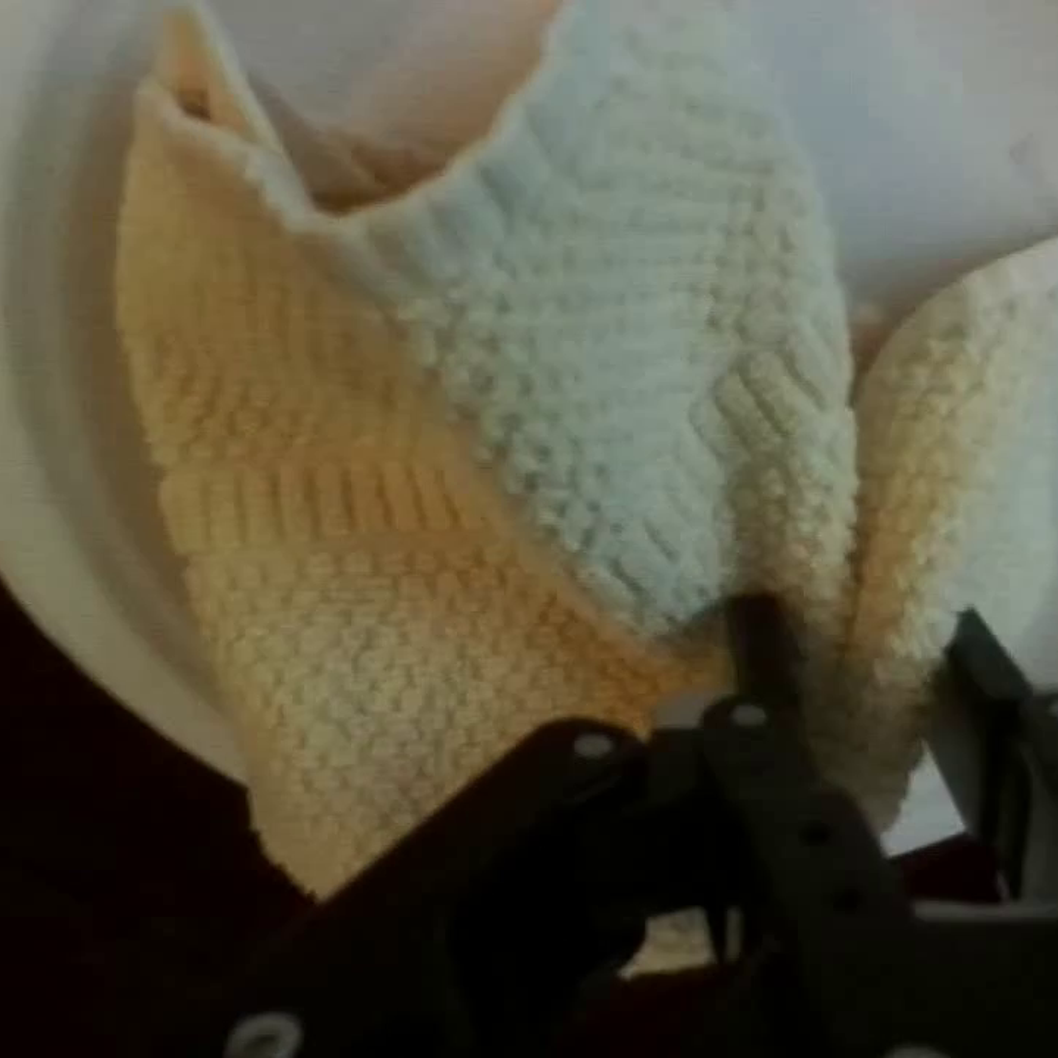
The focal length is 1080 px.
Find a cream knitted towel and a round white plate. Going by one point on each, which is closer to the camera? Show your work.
Cream knitted towel: pixel (490, 369), depth ≈ 14.4 cm
Round white plate: pixel (992, 115), depth ≈ 17.9 cm
Comparison: 14.4 < 17.9
Closer to the camera: cream knitted towel
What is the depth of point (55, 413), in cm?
19.2
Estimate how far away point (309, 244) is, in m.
0.140
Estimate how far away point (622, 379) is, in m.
0.149
